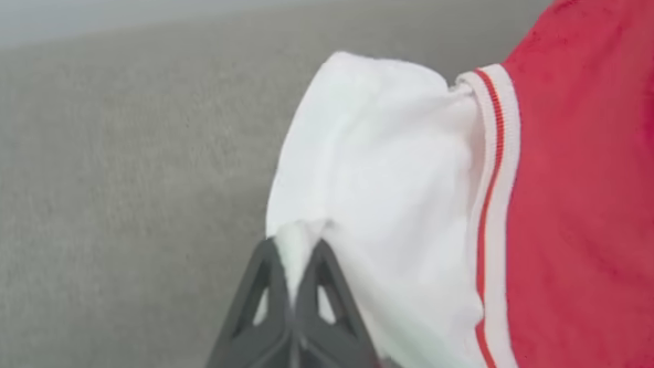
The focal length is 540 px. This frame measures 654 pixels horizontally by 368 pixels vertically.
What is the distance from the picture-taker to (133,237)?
261 millimetres

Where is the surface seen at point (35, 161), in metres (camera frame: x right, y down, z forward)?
(-0.156, -0.012, 0.281)

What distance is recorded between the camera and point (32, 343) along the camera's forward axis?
0.232 meters

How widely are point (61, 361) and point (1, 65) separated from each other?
19.4 cm

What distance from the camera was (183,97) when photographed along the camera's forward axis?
31.0cm

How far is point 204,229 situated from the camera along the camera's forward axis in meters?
0.266

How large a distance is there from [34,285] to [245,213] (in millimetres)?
103

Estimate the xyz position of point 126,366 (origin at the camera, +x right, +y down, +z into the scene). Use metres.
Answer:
(-0.086, 0.078, 0.231)

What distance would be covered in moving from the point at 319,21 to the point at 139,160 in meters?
0.154

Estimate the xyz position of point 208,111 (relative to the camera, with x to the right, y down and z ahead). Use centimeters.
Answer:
(-6.9, -4.2, 30.7)

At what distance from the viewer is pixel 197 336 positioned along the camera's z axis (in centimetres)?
23.9

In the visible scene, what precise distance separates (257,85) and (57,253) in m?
0.143

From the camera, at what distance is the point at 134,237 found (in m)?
0.261

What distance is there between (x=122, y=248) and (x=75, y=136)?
0.254 feet

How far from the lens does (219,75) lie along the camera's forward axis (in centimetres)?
32.2

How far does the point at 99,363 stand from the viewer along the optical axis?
0.755ft

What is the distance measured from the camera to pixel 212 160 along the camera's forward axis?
0.288m
